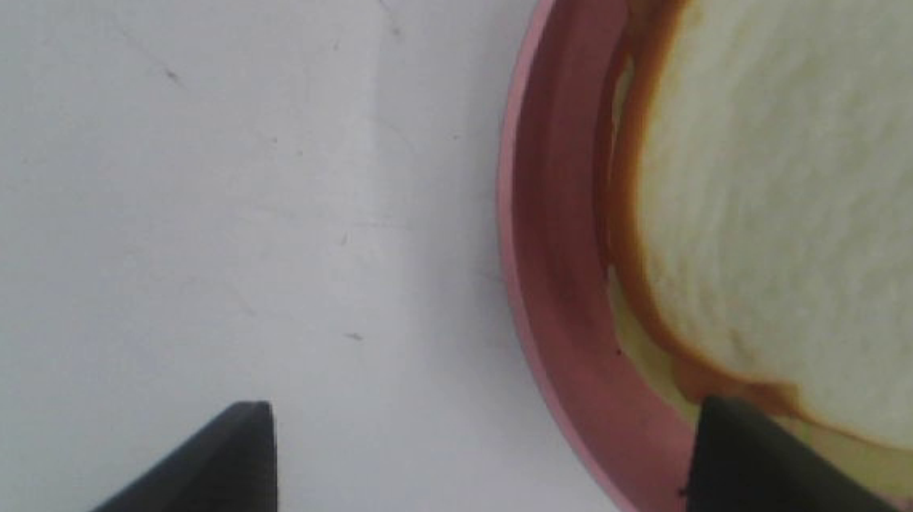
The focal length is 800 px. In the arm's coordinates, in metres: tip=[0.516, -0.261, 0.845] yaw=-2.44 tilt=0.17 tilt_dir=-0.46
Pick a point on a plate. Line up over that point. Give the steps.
Plate: at (553, 298)
Going straight down, the gripper lands at: (498, 292)
Error right in the image: about 0.014 m
Error up in the image: about 0.004 m
Image right, in the arm's axes = (cos(yaw), sin(yaw)) = (cos(-2.44), sin(-2.44)) = (-0.764, -0.645)
Image up, in the arm's axes = (-sin(yaw), cos(yaw)) = (0.645, -0.764)
Move = error right * image right + error up * image up = 0.014 * (-0.764, -0.645) + 0.004 * (0.645, -0.764) = (-0.008, -0.012) m
New position = tip + move = (0.516, -0.261) + (-0.008, -0.012) = (0.508, -0.273) m
Length of the move = sqrt((-0.008)^2 + (-0.012)^2) = 0.014 m
Lined up already (within 0.02 m)? 0.014 < 0.02, so yes
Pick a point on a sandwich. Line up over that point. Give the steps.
Sandwich: at (835, 170)
Going straight down, the gripper lands at: (498, 292)
Error right in the image: about 0.064 m
Error up in the image: about 0.040 m
Image right, in the arm's axes = (cos(yaw), sin(yaw)) = (cos(-2.44), sin(-2.44)) = (-0.764, -0.645)
Image up, in the arm's axes = (-sin(yaw), cos(yaw)) = (0.645, -0.764)
Move = error right * image right + error up * image up = 0.064 * (-0.764, -0.645) + 0.040 * (0.645, -0.764) = (-0.023, -0.072) m
New position = tip + move = (0.516, -0.261) + (-0.023, -0.072) = (0.493, -0.333) m
Length of the move = sqrt((-0.023)^2 + (-0.072)^2) = 0.076 m
Lined up already (within 0.02 m)? 0.076 >= 0.02, so no
